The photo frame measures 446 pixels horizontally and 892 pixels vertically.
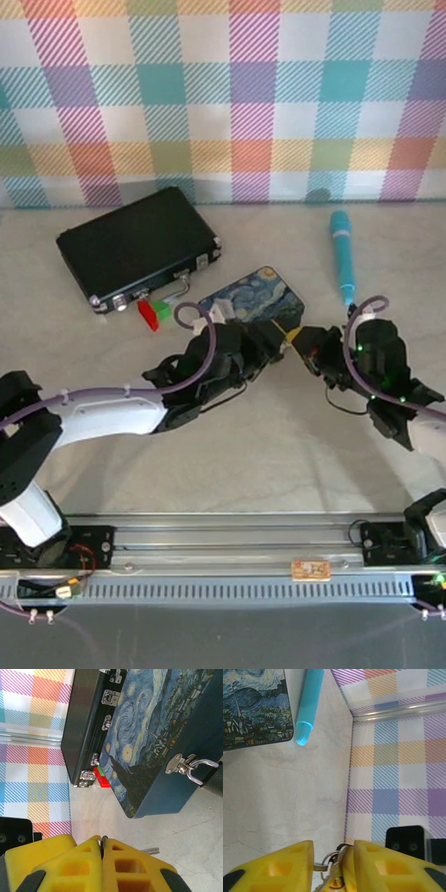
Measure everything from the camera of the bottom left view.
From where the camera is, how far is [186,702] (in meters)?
0.150

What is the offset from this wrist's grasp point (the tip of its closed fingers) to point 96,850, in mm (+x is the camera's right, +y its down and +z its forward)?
(-1, -6, -16)

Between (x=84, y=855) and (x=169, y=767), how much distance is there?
13.0cm

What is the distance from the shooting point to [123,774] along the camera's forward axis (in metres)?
0.233

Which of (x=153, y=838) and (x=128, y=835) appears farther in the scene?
(x=128, y=835)

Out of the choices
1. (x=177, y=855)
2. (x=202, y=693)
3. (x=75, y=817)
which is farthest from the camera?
(x=75, y=817)

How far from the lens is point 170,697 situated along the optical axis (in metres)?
0.166

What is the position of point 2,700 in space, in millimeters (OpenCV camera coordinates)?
(-371, -274, 594)

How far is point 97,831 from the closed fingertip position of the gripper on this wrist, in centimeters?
41.3

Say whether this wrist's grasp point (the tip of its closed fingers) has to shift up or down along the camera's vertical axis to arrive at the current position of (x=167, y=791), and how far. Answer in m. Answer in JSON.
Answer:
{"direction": "up", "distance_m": 0.024}

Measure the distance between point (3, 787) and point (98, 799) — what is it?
0.468 metres

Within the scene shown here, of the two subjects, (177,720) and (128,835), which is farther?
(128,835)

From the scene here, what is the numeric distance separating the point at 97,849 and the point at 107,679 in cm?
33.7

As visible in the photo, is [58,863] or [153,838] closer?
[58,863]

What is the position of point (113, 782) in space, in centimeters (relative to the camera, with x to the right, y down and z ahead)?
(0.2, 0.2, 25.8)

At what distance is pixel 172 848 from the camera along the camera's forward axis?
10.20 inches

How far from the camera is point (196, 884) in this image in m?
0.224

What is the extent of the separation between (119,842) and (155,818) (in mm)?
221

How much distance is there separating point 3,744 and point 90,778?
21.19 inches

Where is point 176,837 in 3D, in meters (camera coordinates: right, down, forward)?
(0.088, 0.078, 0.254)

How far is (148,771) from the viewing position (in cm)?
19.1

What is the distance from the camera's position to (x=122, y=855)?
72mm

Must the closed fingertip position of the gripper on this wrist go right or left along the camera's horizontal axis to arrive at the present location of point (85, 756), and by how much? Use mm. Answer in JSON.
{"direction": "left", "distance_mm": 57}

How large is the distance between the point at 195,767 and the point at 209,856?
0.346 ft

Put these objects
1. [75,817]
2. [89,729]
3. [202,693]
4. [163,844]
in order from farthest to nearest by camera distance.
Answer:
[75,817] → [89,729] → [163,844] → [202,693]

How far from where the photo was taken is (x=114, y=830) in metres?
0.404

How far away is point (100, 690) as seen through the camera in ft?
1.131
